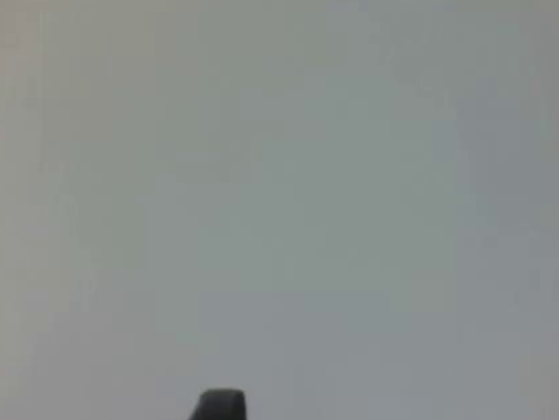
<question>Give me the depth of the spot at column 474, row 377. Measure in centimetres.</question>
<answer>43.6</answer>
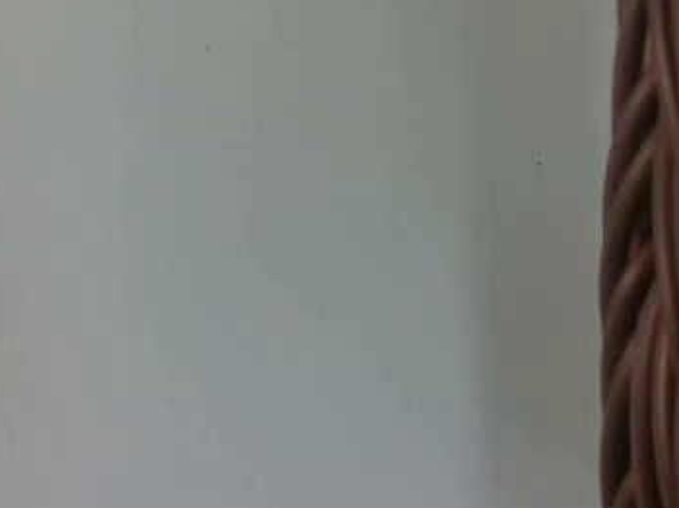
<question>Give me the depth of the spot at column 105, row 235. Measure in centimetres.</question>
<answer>27.5</answer>
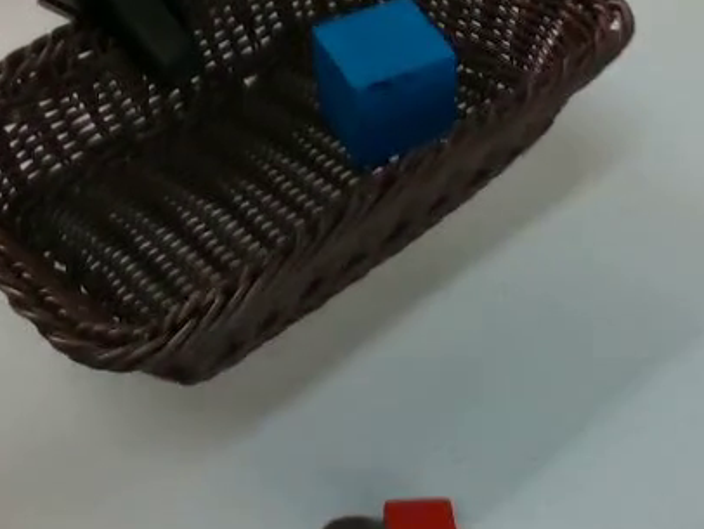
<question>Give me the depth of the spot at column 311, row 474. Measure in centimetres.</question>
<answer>47.3</answer>
